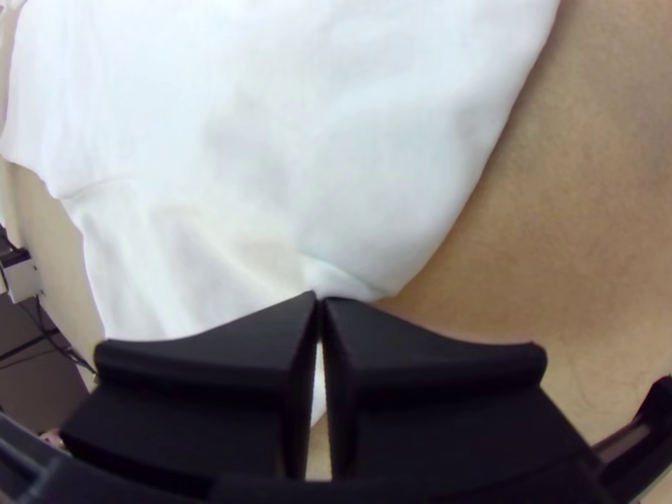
Prompt: What's the depth to the spot at x=538, y=196 (cm)? Roughly is fine.
Response: 8 centimeters

Prompt: Depth estimate for the spot at x=165, y=49, please. [cm] Roughly is fine.
Response: 10 centimeters

Prompt: Give me the range from the camera to the spot at x=287, y=133. [cm] Roughly is fine.
Response: 10 centimeters

Prompt: Does the spot at x=437, y=266 lie farther from the camera than the spot at x=457, y=84? Write 1 for yes and 0 for no.
Response: 1

Prompt: What distance separates the spot at x=410, y=95 from the camera (cm)? Roughly is fine.
Response: 8 centimeters

Prompt: Find the depth of the spot at x=462, y=313. [cm] Roughly is fine.
Response: 10 centimeters

